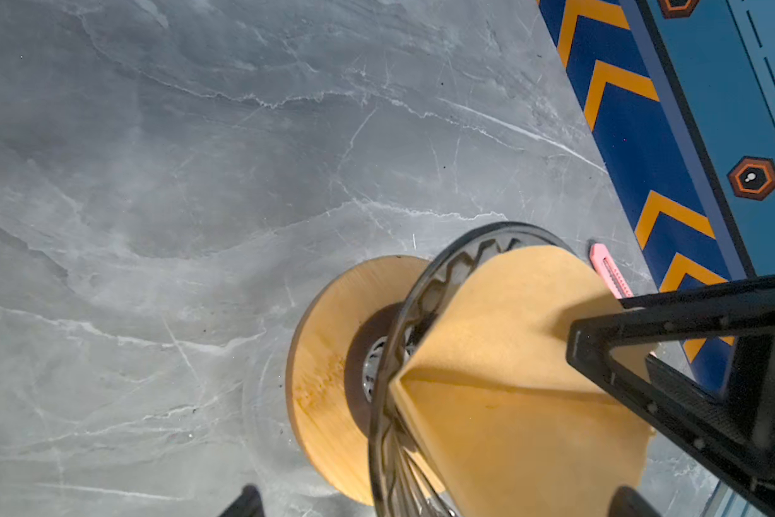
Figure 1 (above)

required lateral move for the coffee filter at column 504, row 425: right
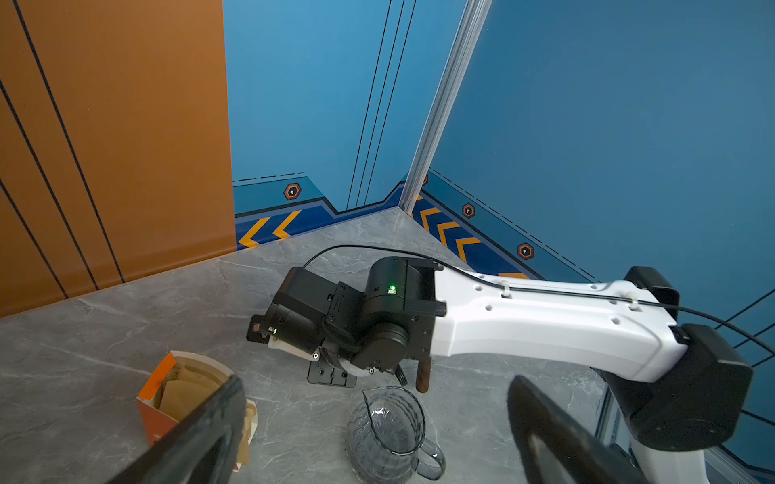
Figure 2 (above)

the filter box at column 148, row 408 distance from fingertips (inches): 13.0
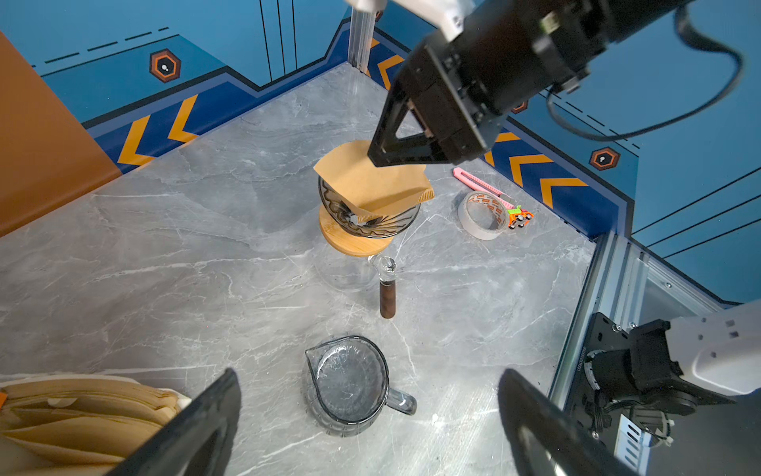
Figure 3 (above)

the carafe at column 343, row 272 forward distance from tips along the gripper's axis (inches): 11.6
